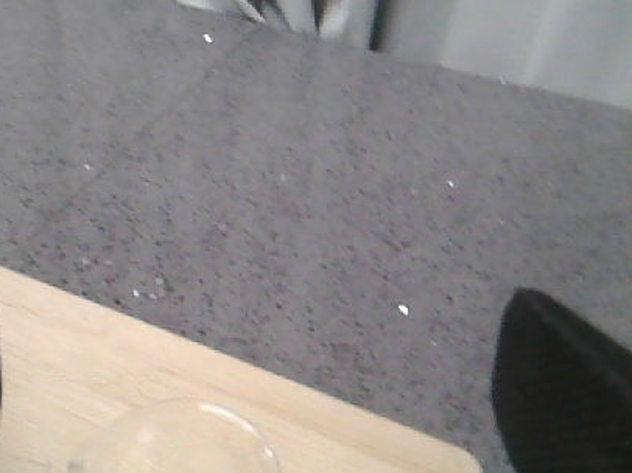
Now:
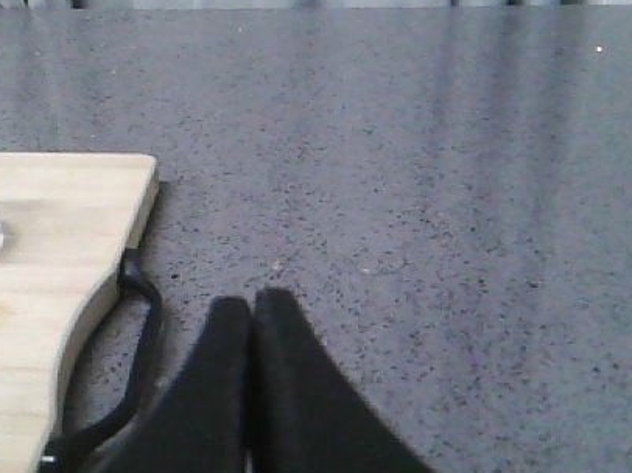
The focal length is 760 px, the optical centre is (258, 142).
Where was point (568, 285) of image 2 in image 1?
out of view
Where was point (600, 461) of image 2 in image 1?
out of view
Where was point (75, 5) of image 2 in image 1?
[373, 45]
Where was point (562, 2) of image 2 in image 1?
out of view
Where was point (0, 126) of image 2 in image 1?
[267, 267]
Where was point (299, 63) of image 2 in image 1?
out of view
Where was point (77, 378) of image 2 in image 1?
out of view
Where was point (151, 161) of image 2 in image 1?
out of view
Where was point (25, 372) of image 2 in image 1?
out of view
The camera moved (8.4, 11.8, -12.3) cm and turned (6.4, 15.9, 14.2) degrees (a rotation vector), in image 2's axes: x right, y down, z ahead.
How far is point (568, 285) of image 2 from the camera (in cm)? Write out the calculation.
Same point in image 1: out of view, so can't triangulate
Depth ≈ 31.5 cm
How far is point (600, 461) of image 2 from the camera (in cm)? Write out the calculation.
Same point in image 1: out of view, so can't triangulate
Depth ≈ 23.4 cm
